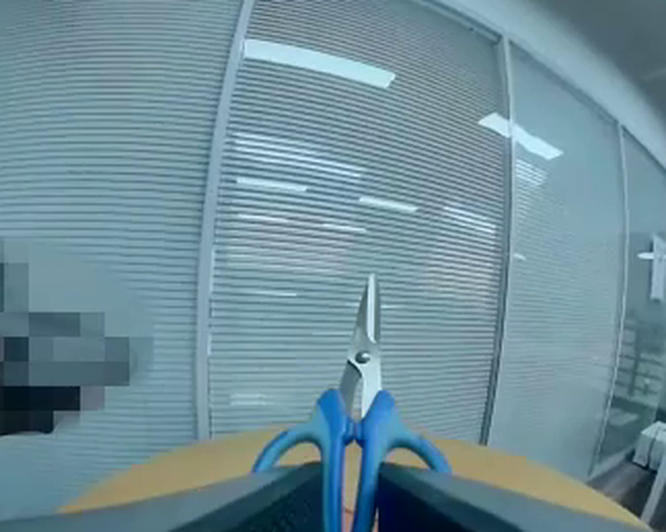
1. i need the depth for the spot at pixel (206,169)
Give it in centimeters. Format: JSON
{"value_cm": 90.0}
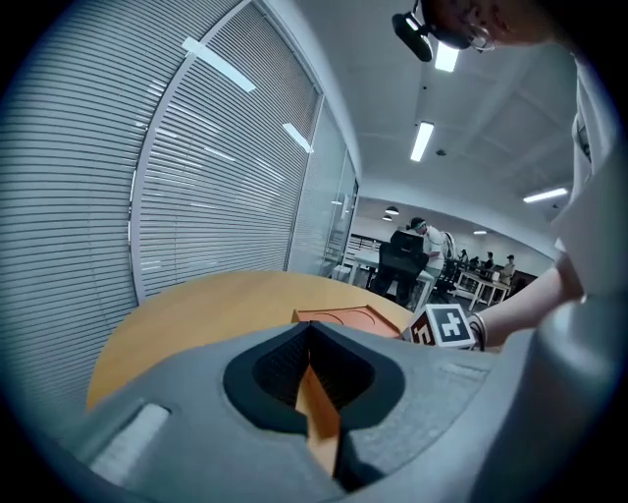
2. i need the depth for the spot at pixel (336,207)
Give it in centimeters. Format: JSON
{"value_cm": 235.9}
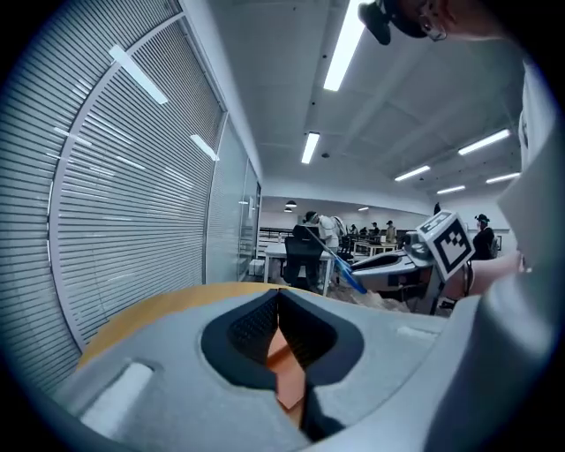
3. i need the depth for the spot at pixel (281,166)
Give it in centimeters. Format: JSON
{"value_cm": 436.4}
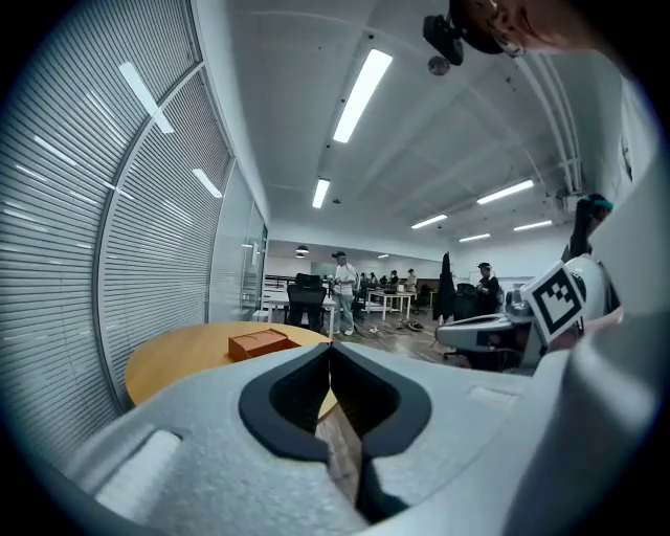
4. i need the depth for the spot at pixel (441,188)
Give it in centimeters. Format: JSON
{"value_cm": 350.8}
